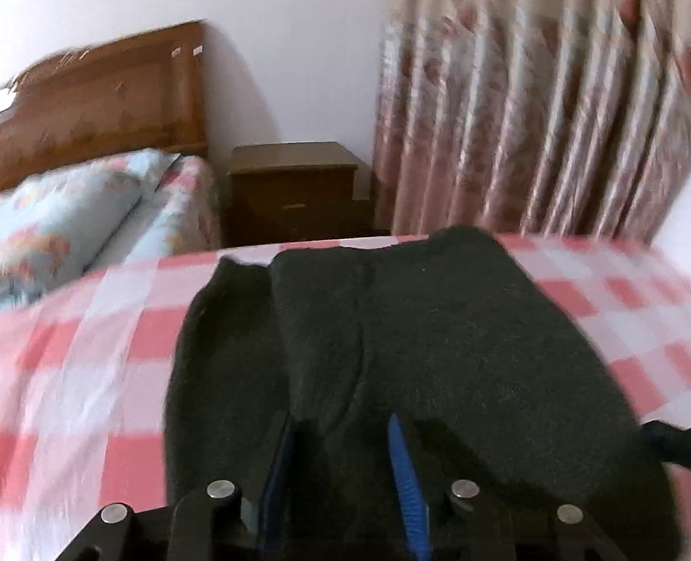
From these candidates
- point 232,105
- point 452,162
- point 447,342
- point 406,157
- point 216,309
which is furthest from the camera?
point 232,105

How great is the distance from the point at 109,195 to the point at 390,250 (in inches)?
33.30

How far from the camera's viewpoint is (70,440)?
0.156m

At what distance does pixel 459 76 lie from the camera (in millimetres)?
883

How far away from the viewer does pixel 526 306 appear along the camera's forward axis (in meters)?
0.197

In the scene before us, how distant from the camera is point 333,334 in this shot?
16.8cm

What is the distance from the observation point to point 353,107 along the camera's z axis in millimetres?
1514

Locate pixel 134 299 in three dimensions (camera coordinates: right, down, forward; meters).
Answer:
(-0.178, 0.011, 0.267)

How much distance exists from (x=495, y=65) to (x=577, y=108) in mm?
357

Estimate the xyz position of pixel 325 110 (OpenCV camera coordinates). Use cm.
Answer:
(-8.6, -77.9, 150.5)

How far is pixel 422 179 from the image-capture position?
1.202 meters

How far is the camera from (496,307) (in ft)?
0.641

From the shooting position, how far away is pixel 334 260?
0.235 meters

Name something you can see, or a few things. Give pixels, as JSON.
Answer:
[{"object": "checked bed", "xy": [25, 384]}]

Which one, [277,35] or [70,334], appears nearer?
[70,334]

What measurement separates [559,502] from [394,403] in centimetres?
8.0

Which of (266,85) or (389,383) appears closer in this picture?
(389,383)

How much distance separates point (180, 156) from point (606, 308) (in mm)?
1484
